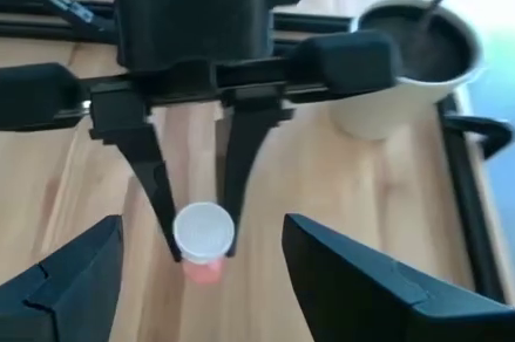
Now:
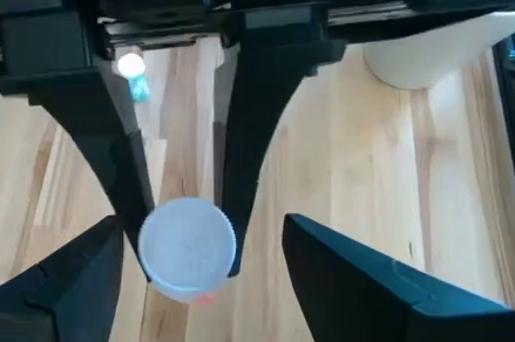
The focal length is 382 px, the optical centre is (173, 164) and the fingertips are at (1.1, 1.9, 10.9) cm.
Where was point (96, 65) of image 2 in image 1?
[148, 122]
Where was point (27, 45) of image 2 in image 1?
[107, 110]
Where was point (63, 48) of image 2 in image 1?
[129, 112]
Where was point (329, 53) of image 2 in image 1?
[281, 116]
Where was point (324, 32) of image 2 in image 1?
[282, 100]
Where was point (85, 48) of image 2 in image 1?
[142, 112]
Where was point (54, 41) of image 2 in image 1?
[123, 108]
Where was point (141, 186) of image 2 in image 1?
[171, 196]
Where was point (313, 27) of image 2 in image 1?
[276, 98]
